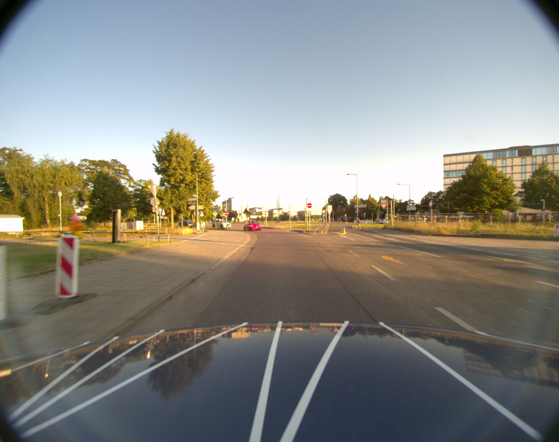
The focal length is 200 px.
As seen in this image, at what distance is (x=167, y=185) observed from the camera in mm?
24249

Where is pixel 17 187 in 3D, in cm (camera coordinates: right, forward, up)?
(-3566, 2659, 480)

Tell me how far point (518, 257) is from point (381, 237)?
927 cm

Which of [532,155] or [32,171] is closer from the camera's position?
[32,171]

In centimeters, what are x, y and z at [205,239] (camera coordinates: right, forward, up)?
(-605, 1589, -133)

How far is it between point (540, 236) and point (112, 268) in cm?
2610

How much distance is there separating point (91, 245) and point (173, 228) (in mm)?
12085

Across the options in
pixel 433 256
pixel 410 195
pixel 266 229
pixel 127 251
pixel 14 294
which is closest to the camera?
pixel 14 294

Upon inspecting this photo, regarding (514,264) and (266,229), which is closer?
(514,264)

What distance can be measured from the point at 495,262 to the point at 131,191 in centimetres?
5410

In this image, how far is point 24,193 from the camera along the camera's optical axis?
27873mm

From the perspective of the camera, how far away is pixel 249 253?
9683 mm

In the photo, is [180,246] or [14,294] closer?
[14,294]

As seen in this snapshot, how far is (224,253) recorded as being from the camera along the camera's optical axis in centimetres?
975

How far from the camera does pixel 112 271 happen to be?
6193mm

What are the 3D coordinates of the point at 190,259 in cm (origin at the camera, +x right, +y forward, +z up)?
(-372, 809, -151)

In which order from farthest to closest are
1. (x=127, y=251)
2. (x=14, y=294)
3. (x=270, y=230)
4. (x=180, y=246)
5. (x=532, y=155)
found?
(x=532, y=155) → (x=270, y=230) → (x=180, y=246) → (x=127, y=251) → (x=14, y=294)

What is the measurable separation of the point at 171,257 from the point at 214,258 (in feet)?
6.39

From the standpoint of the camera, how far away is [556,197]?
37.7m

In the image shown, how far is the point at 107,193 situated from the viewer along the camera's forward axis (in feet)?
105

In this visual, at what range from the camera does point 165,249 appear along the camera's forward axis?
1075cm

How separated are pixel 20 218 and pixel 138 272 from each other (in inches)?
1311

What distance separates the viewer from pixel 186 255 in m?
8.99
